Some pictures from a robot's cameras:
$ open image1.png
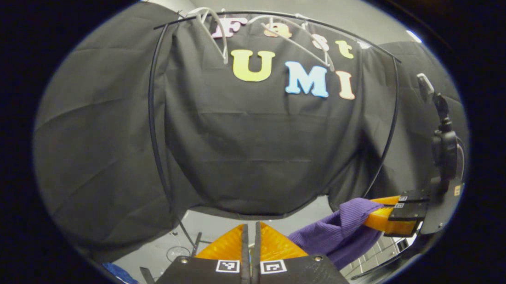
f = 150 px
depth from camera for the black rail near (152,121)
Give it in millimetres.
419mm, roughly.
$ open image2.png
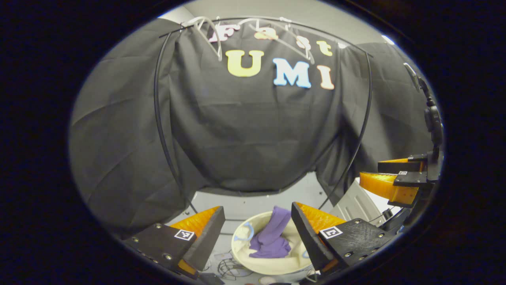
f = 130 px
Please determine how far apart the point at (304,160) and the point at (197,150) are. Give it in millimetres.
I'd say 1071mm.
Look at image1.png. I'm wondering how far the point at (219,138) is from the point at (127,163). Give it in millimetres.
Close to 644mm.
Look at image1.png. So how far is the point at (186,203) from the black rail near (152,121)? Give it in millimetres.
1037mm or so.
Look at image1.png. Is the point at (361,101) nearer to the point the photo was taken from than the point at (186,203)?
yes
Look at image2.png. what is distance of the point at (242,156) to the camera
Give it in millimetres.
It's 1098mm away.
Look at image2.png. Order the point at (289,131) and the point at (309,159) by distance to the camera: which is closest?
The point at (289,131) is closer to the camera.
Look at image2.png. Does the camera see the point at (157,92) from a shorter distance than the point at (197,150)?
yes
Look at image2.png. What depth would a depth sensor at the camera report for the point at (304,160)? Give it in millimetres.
Roughly 1257mm from the viewpoint.
